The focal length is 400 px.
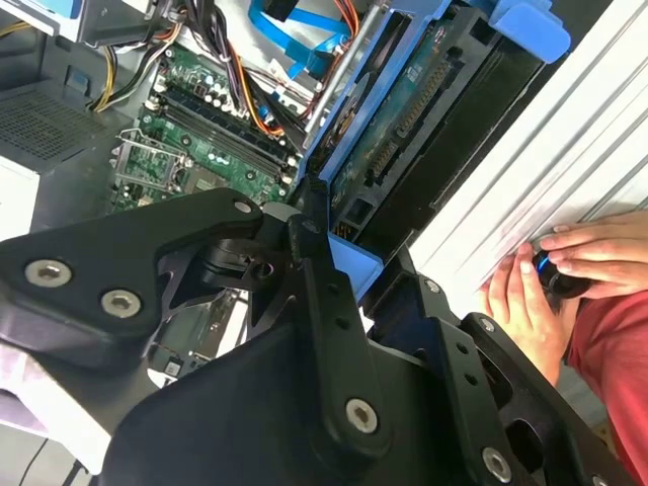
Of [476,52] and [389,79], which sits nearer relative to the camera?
[476,52]

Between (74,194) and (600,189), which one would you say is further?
(600,189)

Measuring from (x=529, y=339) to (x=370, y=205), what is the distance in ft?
1.444

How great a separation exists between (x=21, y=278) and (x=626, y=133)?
507 millimetres

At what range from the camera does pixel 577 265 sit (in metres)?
0.421

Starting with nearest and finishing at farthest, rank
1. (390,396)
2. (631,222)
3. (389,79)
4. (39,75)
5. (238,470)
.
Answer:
(238,470) < (390,396) < (389,79) < (39,75) < (631,222)

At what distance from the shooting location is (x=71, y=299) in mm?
62

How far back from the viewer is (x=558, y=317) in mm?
477

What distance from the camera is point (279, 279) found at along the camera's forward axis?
0.107 metres

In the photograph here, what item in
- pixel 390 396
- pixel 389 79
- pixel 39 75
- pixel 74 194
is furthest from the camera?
pixel 39 75

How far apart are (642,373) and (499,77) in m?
0.695

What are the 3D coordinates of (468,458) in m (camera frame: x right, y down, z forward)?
(0.024, 0.036, 0.065)

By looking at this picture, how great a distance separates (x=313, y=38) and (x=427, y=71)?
1.008 ft

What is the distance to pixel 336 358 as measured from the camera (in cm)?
7.1

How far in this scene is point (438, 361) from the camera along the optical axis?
0.288 ft

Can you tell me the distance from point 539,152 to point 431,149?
369 millimetres

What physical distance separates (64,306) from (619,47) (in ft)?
1.559

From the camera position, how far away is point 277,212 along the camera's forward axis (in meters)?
0.120

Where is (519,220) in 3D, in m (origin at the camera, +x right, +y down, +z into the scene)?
(0.229, -0.024, 0.462)

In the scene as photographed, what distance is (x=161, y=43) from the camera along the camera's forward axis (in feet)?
1.195

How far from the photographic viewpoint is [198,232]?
3.57 inches

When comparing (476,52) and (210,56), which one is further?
(210,56)

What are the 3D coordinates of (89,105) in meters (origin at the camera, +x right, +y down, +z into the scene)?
(-0.230, -0.134, 0.394)
